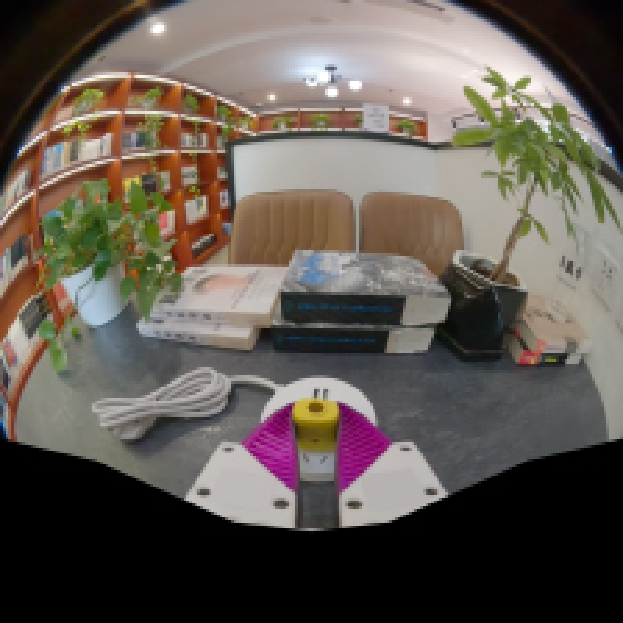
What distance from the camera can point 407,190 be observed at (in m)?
1.14

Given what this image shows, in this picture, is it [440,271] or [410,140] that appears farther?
[410,140]

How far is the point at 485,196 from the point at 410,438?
0.94 metres

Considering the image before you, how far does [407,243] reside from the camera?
2.650 feet

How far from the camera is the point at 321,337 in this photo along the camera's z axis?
294 millimetres

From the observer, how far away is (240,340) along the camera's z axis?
0.30 m

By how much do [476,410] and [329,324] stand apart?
20.7cm

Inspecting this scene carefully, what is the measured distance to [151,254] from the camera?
316 millimetres

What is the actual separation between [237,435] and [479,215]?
1.05 metres

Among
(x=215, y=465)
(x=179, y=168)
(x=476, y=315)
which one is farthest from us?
(x=179, y=168)

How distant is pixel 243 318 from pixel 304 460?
198 mm

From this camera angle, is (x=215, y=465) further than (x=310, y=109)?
No

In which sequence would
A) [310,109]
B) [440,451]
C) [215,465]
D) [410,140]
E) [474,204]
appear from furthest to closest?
[310,109] → [410,140] → [474,204] → [440,451] → [215,465]

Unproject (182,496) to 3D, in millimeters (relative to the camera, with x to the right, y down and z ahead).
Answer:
(-116, 166, 141)

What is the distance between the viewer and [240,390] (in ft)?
0.84

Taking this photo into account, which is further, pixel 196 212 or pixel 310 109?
pixel 310 109

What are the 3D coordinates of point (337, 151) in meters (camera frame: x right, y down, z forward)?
(0.136, -0.840, 1.081)

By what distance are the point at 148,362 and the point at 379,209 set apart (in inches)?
30.88

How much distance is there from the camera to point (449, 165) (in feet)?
2.92

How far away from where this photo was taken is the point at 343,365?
28.8cm

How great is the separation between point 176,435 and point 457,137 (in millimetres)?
575

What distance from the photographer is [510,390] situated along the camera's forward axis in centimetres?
22.2

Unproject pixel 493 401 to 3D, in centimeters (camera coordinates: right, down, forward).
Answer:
(22.0, 11.0, 21.5)
